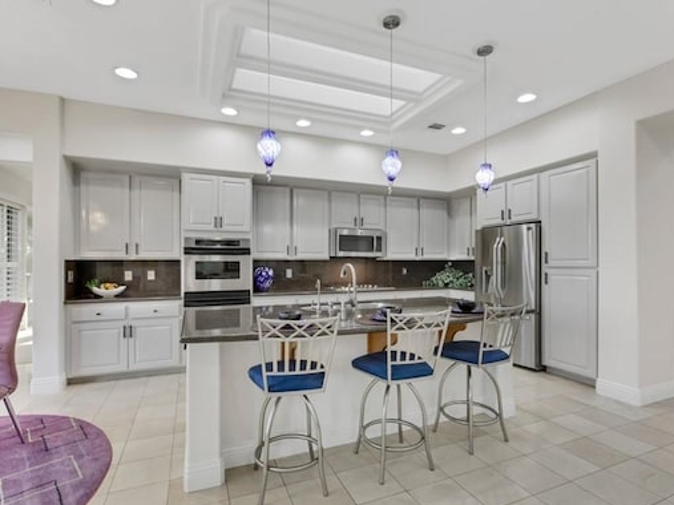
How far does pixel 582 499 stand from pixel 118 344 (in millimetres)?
4172

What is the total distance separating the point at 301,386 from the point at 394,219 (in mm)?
3950

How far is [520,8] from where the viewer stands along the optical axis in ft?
7.87

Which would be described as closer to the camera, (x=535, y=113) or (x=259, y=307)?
(x=259, y=307)

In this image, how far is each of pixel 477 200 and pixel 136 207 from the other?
4.19 metres

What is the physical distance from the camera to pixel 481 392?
3019mm

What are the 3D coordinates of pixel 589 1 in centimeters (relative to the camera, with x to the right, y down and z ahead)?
(156, -155, 233)

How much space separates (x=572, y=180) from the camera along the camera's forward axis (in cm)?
380

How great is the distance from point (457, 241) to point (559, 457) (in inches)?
149

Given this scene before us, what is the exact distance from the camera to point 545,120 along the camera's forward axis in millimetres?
4024

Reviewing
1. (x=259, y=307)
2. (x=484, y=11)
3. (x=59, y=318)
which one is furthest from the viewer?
(x=59, y=318)

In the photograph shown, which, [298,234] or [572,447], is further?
[298,234]

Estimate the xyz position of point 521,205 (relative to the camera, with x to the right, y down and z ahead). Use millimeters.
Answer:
(2169, -549, 4361)

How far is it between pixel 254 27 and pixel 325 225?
9.50ft

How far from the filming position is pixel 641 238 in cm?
321

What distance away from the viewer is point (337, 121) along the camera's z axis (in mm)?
4136

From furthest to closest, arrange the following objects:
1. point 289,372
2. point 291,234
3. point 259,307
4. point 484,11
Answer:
1. point 291,234
2. point 259,307
3. point 484,11
4. point 289,372

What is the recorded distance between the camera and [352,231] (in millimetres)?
5149

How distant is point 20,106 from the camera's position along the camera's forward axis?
3.52 metres

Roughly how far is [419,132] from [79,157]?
3.69 m

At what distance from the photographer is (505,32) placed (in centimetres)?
264

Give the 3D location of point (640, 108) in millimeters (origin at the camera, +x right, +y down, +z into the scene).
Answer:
(2576, -1222, 3176)

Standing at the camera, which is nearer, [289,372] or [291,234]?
[289,372]
